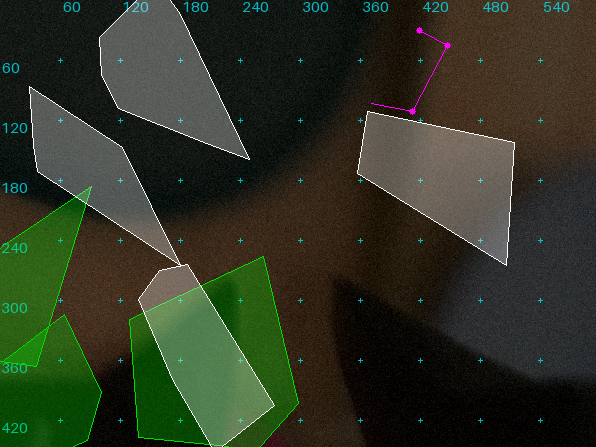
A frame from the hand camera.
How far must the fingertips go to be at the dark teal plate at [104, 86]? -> 122mm.
